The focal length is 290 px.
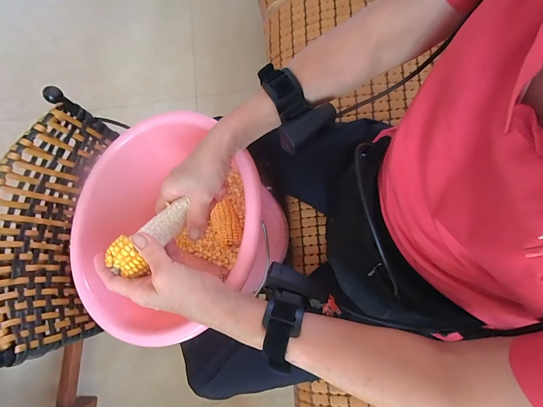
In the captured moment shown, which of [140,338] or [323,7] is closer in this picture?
[140,338]

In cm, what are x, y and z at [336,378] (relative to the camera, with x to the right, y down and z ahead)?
(5.4, 14.4, 23.4)

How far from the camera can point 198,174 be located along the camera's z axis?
0.305 m

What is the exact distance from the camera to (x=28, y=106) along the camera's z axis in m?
1.075

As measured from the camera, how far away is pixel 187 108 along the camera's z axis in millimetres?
1113

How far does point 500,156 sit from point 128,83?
4.417 ft

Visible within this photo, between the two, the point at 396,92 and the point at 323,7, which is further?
the point at 323,7

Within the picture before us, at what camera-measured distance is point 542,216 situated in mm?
154

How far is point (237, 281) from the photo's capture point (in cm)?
31.1

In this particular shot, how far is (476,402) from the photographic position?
19.9 cm

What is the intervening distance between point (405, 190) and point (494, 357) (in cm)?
15.2

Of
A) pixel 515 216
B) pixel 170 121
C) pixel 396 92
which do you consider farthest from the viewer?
pixel 396 92

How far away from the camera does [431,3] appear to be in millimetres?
257

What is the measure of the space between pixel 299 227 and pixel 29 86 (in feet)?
4.704

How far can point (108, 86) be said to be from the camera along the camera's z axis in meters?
1.152

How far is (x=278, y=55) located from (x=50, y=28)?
3.944 feet

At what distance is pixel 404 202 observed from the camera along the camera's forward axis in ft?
0.962

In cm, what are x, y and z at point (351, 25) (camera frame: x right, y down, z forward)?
(8.6, -19.1, 30.6)

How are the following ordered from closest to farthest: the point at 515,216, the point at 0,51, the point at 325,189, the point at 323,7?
the point at 515,216 → the point at 325,189 → the point at 323,7 → the point at 0,51

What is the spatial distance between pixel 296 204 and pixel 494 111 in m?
0.406

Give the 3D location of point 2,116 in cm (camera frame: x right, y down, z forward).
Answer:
(-118.6, -38.2, 125.7)

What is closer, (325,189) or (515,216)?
(515,216)

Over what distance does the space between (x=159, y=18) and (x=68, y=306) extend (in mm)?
1408
